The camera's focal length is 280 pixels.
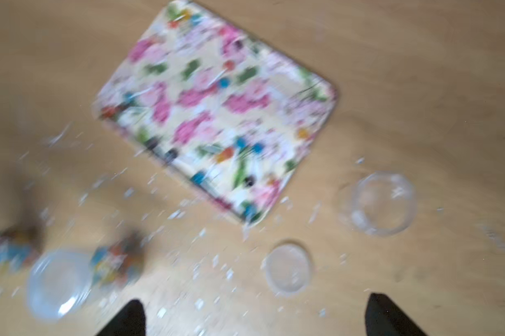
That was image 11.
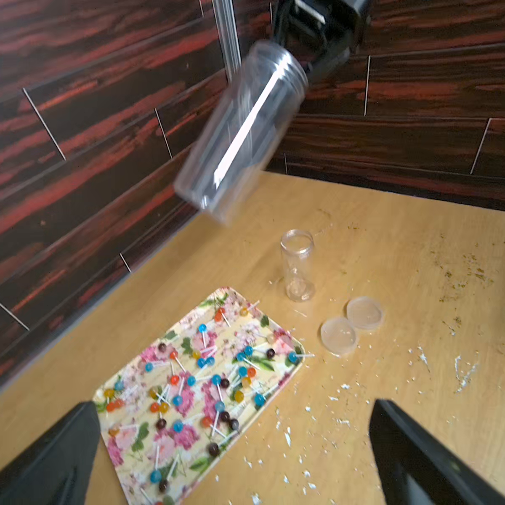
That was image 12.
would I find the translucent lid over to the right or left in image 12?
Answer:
right
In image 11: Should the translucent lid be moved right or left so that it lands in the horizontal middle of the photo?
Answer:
right
